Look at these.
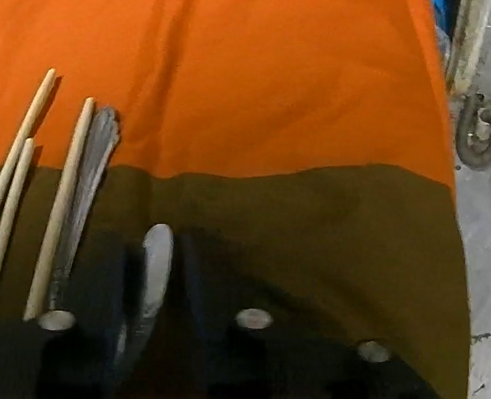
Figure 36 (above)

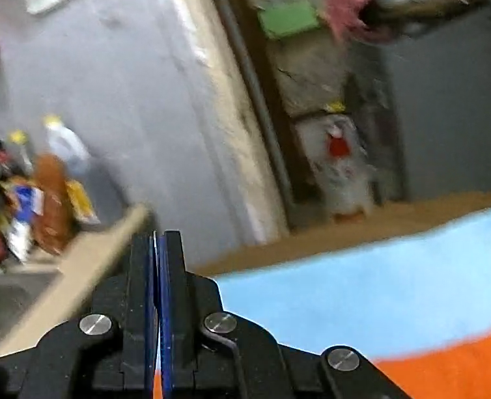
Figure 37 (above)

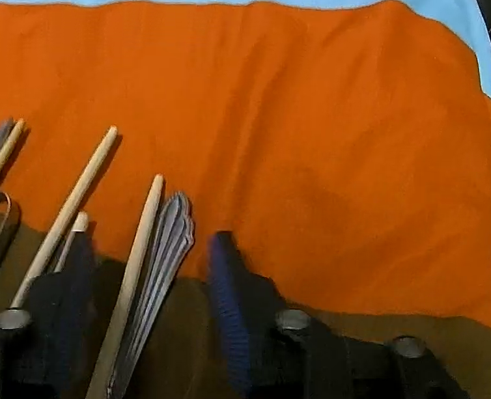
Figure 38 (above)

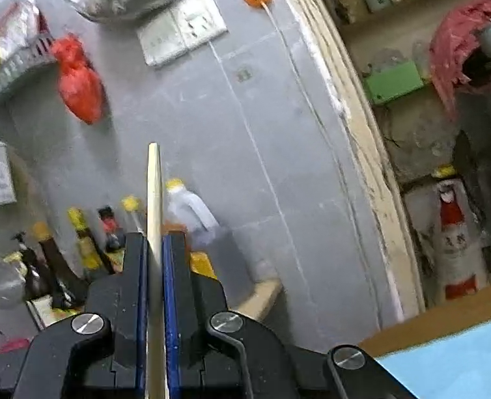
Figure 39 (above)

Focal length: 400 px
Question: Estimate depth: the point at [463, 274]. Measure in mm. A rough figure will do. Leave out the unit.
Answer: 1498

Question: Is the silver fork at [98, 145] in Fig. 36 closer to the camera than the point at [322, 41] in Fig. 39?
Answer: yes

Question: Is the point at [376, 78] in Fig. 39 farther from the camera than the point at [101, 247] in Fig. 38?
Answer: yes

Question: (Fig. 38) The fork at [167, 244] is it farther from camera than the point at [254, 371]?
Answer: yes

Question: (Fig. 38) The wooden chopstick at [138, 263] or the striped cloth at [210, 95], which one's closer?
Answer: wooden chopstick

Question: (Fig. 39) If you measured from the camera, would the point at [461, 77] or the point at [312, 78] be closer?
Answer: point at [312, 78]

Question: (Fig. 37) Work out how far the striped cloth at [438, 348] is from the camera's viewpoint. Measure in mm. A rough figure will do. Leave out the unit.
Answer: 324

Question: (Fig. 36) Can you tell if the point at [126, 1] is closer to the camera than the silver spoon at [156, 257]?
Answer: no

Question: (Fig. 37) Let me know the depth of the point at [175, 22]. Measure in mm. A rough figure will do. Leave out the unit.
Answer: 663

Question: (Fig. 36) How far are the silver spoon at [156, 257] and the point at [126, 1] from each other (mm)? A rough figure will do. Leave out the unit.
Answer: 148

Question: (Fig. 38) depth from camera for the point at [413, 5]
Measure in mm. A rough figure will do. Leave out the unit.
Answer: 190

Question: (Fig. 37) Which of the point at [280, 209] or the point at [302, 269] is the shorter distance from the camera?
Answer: point at [302, 269]

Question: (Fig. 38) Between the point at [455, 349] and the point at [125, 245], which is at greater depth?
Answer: point at [125, 245]

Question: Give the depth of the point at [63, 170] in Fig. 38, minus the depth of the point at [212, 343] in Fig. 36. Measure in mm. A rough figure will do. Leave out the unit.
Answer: 74

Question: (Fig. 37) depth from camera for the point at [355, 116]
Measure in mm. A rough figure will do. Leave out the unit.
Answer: 1685

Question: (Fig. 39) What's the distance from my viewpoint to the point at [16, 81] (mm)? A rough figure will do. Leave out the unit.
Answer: 734

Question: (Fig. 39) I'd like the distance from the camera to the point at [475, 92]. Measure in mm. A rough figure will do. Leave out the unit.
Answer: 1073

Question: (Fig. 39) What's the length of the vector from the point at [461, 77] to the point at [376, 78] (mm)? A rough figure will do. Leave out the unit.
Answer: 399

